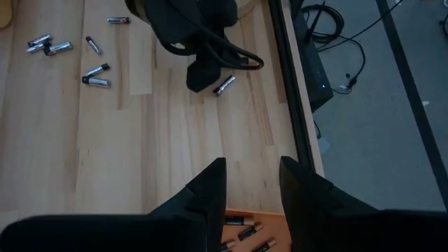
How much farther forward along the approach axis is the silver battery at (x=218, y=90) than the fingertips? 0.328 metres
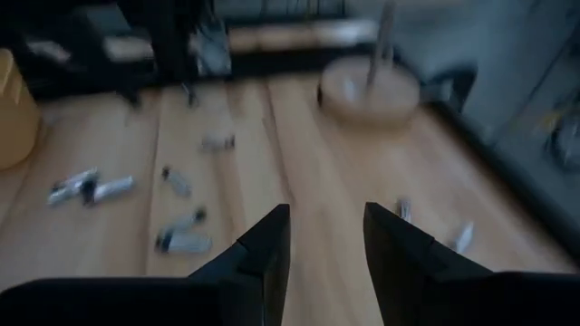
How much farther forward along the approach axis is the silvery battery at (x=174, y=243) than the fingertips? 0.134 metres
